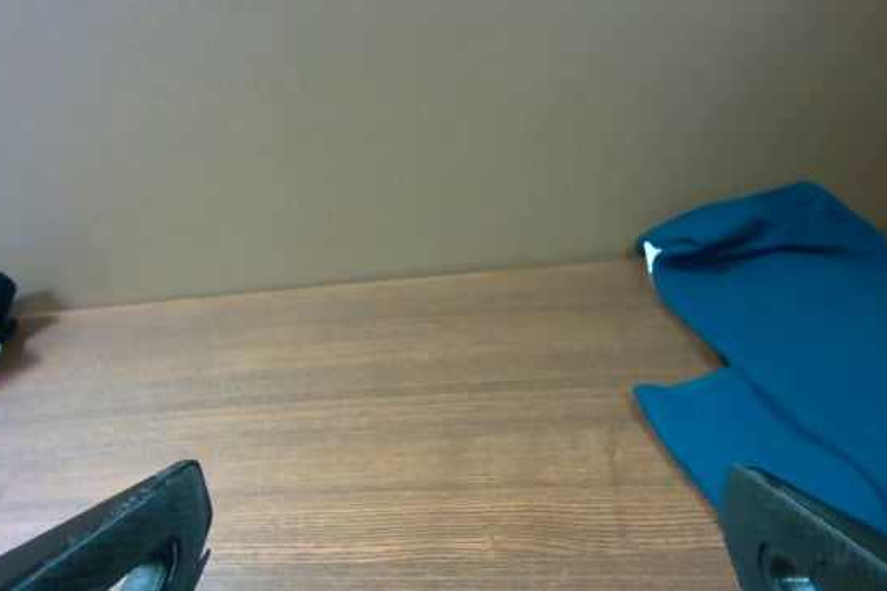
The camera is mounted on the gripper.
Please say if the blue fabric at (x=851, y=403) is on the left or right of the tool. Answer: Right
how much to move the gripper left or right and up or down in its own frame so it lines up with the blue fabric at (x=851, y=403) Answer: Right: 24.2 centimeters; down: 13.5 centimeters
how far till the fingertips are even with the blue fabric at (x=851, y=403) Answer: 21.2 centimeters
